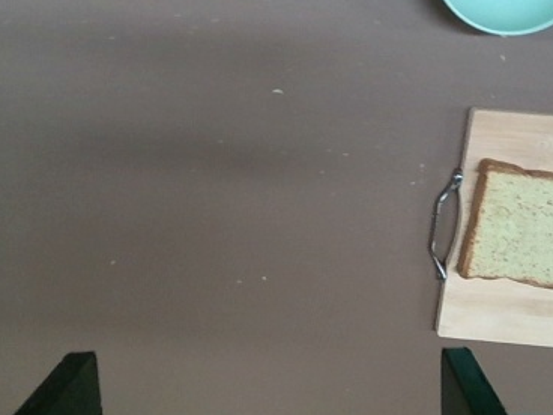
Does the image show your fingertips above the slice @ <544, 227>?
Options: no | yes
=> no
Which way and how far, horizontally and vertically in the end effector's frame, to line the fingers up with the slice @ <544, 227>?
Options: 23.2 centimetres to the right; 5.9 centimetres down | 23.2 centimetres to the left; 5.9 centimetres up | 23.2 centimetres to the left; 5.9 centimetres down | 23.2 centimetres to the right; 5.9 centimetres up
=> 23.2 centimetres to the right; 5.9 centimetres down
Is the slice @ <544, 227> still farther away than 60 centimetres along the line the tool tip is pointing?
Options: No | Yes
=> No
